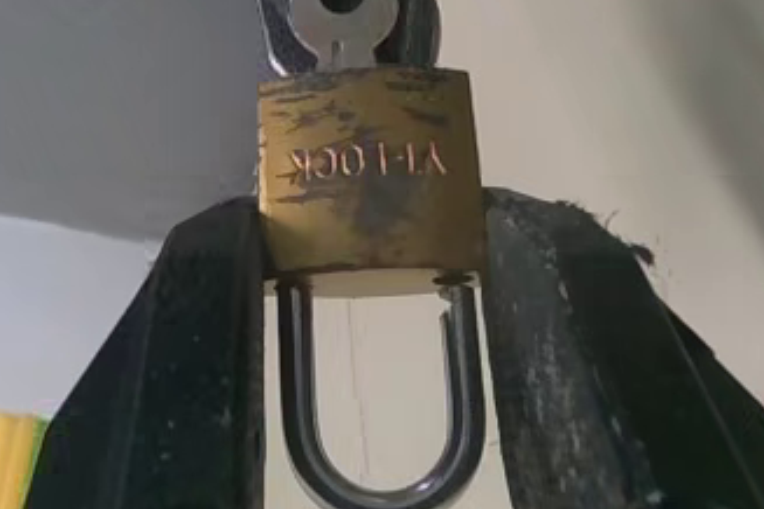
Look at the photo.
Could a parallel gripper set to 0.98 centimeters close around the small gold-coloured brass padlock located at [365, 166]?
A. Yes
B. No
B. No
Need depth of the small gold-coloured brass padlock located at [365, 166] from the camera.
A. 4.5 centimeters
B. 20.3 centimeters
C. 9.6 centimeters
C. 9.6 centimeters
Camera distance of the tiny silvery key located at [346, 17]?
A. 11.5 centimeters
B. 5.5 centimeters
A. 11.5 centimeters
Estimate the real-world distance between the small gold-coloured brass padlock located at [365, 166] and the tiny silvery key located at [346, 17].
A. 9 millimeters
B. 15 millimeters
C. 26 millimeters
C. 26 millimeters
